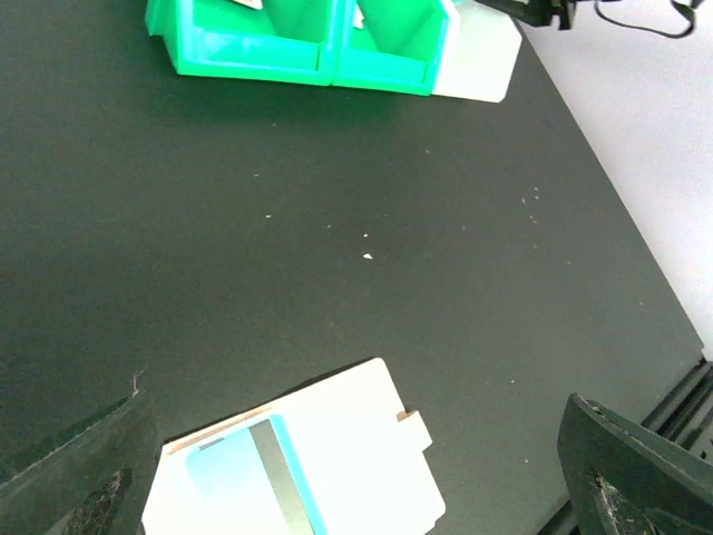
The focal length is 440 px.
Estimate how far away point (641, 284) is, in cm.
55.7
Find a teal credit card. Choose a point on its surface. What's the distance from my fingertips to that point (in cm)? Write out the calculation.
Where the fingertips would meet: pixel (360, 422), depth ≈ 9.6 cm
Teal credit card: pixel (246, 474), depth ≈ 21.8 cm
Ahead = object depth − fingertip depth = 21.8 − 9.6 = 12.2 cm
Right of the fingertips ≈ -5.6 cm
Down from the fingertips ≈ 6.9 cm
Distance = √(ahead² + right² + down²) = √(12.2² + (-5.6)² + 6.9²) = 15.1 cm
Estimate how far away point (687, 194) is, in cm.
62.3
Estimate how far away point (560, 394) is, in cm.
38.3
